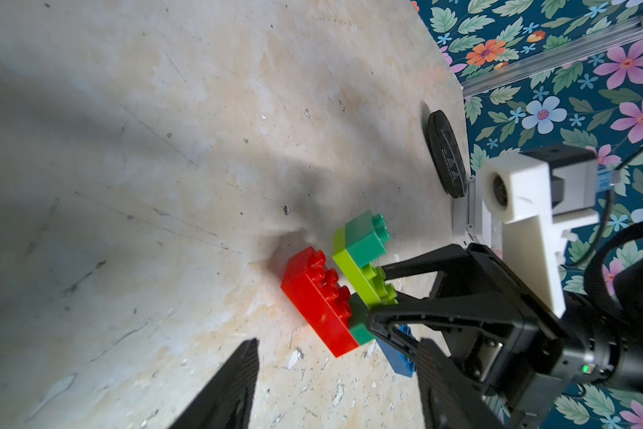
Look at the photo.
What movement along the gripper's own three axes takes its tips to the green brick at <367, 235> in meters? Answer in JSON. Use signs: + is right and down and forward.
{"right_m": 0.014, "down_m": -0.004, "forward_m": 0.064}
